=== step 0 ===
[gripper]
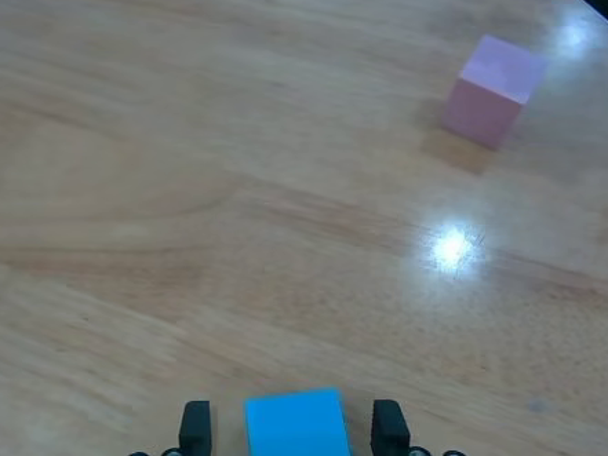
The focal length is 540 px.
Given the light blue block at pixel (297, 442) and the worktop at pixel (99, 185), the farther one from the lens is the worktop.
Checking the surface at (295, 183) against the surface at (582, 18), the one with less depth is the surface at (295, 183).
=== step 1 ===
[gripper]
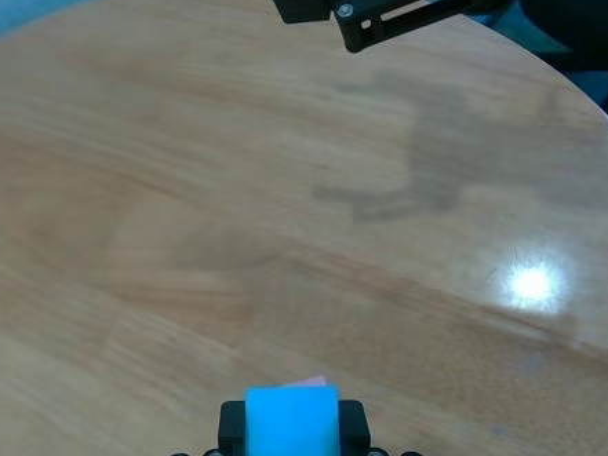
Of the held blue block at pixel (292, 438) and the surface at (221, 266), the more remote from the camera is the surface at (221, 266).
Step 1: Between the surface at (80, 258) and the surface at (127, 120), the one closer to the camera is the surface at (80, 258).
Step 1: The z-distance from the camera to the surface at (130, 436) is 27 cm.
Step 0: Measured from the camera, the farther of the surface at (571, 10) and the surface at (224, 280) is the surface at (571, 10).
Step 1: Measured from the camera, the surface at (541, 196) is 33 cm away.
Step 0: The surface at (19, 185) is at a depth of 24 cm.
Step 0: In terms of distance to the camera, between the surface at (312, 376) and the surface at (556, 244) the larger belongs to the surface at (556, 244).
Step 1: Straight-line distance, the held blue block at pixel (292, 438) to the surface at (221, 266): 17 cm.
